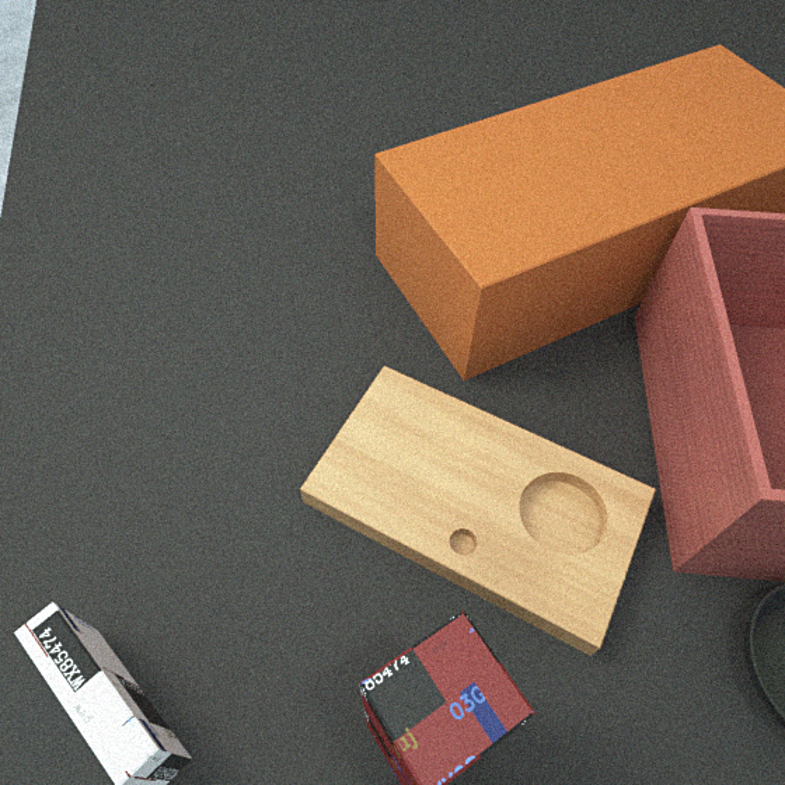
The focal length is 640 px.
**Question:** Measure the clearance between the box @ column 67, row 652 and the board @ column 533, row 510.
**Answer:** Approx. 93 mm.

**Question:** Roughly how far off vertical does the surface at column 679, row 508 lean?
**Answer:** Approx. 0°.

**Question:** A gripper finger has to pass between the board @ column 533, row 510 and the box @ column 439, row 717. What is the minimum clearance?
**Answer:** Approx. 35 mm.

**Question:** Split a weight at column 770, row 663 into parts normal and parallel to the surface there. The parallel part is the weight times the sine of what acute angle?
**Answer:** Approx. 0°.

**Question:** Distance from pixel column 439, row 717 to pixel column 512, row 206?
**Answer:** Approx. 217 mm.

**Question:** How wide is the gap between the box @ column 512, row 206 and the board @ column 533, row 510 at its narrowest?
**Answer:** Approx. 19 mm.

